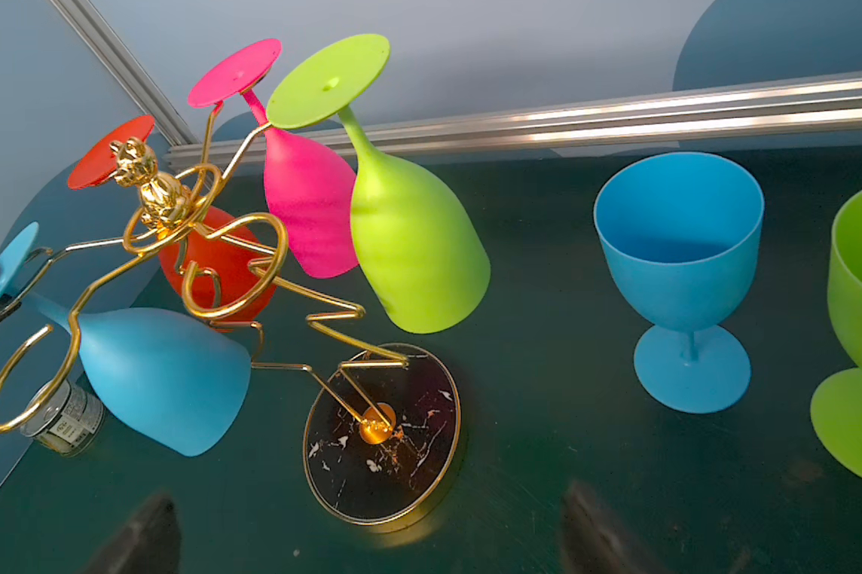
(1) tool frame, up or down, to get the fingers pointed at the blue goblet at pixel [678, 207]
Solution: down
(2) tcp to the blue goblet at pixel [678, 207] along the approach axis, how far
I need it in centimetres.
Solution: 23.9 cm
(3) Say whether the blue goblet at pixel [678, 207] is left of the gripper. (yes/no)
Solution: no
